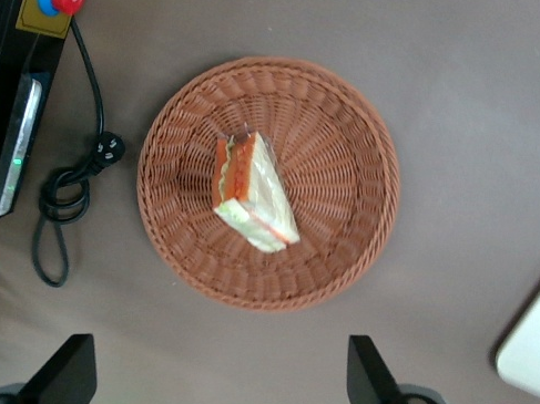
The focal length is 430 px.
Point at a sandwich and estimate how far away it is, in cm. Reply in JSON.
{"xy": [252, 196], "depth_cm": 40.9}
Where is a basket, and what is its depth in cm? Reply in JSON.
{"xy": [332, 153], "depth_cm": 50.2}
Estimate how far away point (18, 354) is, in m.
0.618
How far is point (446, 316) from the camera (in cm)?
57.0
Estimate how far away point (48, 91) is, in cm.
50.8
